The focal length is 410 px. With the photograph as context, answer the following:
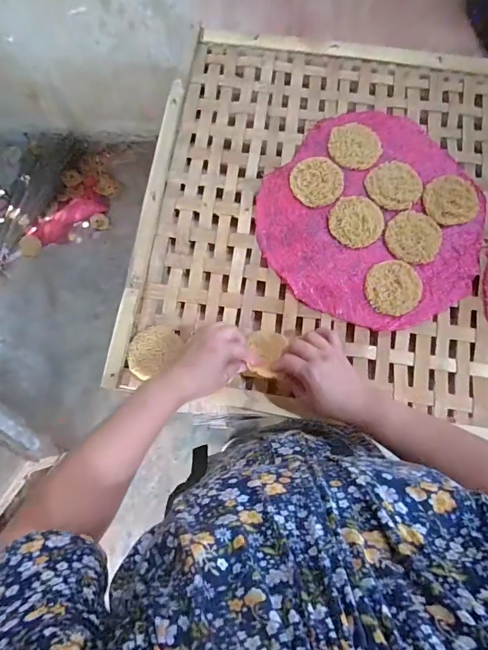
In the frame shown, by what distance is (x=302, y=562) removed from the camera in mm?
252

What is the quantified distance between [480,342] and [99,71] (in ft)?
4.15

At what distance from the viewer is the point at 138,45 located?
112.3 cm

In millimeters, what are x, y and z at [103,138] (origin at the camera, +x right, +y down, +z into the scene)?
(-513, -681, 1487)

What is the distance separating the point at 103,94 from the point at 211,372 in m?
1.22

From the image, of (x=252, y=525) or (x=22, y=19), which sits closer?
(x=252, y=525)

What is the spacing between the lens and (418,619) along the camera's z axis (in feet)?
0.70

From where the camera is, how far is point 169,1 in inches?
39.19

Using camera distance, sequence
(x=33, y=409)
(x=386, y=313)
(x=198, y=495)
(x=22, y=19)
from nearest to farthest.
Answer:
(x=198, y=495) < (x=386, y=313) < (x=22, y=19) < (x=33, y=409)

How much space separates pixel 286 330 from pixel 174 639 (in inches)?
16.40

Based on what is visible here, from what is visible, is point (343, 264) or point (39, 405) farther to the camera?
point (39, 405)

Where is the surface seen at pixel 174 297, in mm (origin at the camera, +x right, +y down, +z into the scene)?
(-101, -40, 592)

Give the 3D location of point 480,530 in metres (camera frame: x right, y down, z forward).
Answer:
(0.155, 0.135, 0.267)

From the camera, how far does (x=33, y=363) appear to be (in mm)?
1302

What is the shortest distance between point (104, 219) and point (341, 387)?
1236 millimetres

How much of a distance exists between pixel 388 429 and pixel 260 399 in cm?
17.5

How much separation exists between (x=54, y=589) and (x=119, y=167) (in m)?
1.46

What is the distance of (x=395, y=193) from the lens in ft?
2.00

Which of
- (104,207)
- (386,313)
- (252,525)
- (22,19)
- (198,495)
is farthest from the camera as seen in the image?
(104,207)

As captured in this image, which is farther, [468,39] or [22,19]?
[22,19]

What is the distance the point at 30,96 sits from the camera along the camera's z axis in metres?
1.31

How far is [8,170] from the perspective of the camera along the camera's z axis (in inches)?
57.91

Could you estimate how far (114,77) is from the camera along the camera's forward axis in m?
1.23
